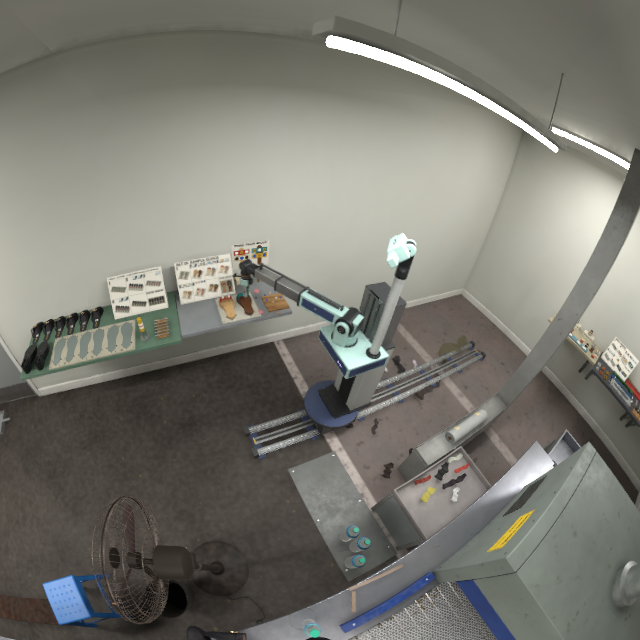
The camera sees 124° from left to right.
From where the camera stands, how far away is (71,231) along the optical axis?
138.9 centimetres

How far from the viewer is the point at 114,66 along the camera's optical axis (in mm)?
910

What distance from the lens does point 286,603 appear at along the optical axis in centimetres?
123.1

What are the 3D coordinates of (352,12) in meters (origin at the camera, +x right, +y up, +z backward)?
(0.137, 1.292, -0.750)

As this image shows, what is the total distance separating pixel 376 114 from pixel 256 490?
2918mm

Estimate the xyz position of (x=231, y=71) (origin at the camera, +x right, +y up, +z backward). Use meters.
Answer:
(-0.527, 1.481, -1.265)

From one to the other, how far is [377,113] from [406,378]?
240.4 centimetres

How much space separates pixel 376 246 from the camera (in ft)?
9.119

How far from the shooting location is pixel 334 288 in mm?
2896

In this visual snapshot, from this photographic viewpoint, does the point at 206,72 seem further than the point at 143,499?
No

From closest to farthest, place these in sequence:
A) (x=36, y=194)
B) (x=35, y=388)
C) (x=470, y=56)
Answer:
(x=470, y=56) < (x=36, y=194) < (x=35, y=388)

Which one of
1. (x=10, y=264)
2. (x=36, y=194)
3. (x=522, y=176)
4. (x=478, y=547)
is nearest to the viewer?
(x=478, y=547)

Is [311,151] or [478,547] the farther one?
[311,151]

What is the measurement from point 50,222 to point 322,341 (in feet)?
6.486

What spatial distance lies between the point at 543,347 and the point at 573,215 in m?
1.938

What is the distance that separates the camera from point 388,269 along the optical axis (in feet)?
10.110

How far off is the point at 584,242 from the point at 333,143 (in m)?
2.948

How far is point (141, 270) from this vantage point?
70.60 inches

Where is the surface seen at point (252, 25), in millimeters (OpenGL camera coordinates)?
(-366, 1595, -998)

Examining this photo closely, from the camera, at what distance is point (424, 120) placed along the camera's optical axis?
2030 mm

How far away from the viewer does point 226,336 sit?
8.685ft

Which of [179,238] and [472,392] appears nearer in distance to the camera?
[179,238]

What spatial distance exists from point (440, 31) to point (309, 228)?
5.720 ft
